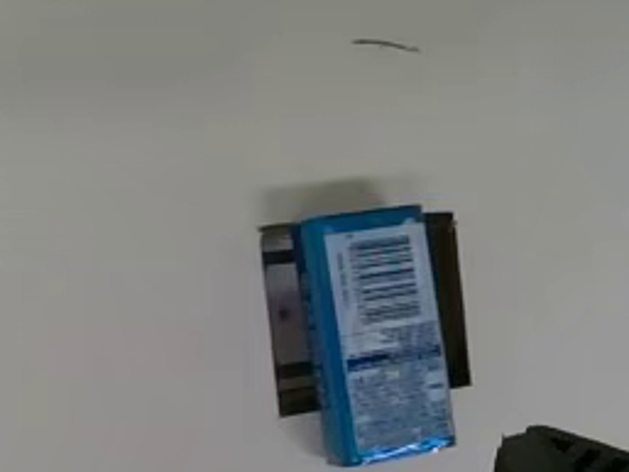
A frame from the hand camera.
Input: If a report wrongly lists one of the barcode located at (385, 284) or the blue box located at (380, 365) as the smaller, which one does it list?
Output: The blue box.
Input: If the barcode located at (385, 284) were tagged 'large' and the blue box located at (380, 365) tagged 'small', would the tags be wrong?
Output: Yes.
